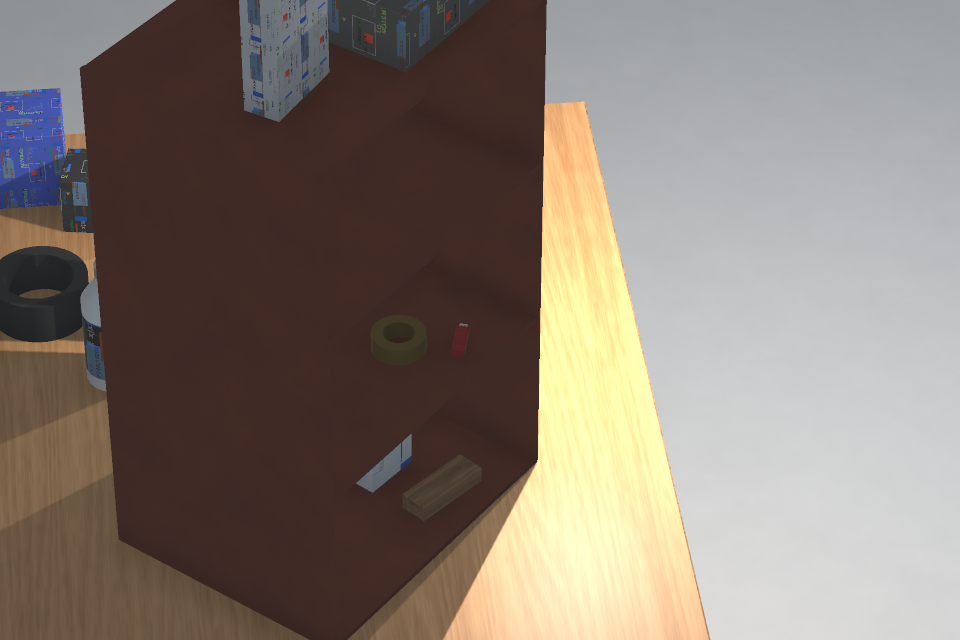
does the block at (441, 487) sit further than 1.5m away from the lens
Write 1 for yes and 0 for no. 1
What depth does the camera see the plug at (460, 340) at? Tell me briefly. Roughly 3.47m from the viewpoint.
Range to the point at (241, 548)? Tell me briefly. Close to 3.43m.
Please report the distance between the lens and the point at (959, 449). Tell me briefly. Roughly 4.62m from the viewpoint.
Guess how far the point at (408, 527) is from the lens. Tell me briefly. 3.55m or so.
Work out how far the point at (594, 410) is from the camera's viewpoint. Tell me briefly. Somewhere near 3.70m.
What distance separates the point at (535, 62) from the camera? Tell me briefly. Somewhere near 3.32m.
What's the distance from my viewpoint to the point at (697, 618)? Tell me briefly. Roughly 3.46m from the viewpoint.
